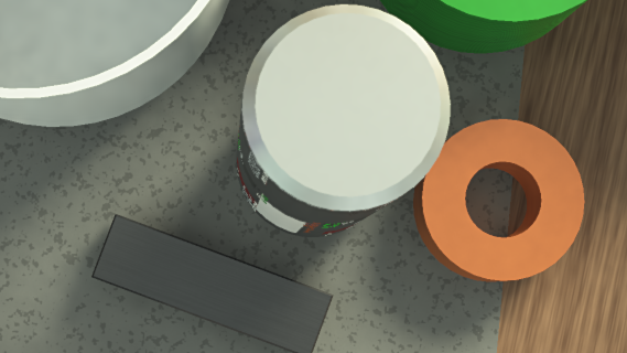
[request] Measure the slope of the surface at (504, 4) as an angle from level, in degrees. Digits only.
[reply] 0
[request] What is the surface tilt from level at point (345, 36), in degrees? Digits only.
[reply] 0
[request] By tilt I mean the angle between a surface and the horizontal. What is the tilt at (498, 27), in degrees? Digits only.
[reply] 90
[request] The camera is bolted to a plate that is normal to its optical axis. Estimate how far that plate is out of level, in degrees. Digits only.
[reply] 10
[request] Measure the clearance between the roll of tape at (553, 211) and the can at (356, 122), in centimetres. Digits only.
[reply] 1.4
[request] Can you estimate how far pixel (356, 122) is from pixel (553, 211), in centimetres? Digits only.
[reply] 14.3
